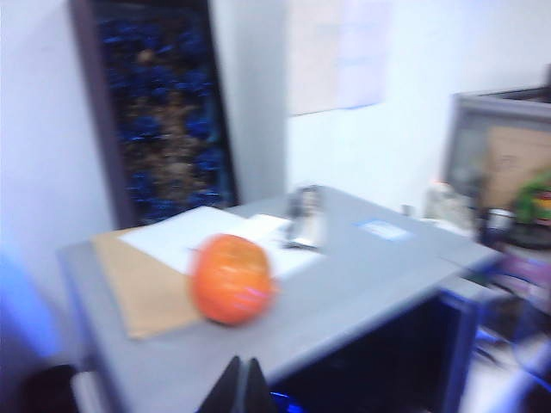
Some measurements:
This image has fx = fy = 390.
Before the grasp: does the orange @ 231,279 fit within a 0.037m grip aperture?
no

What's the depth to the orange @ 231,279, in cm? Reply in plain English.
The orange @ 231,279 is at a depth of 31.4cm.

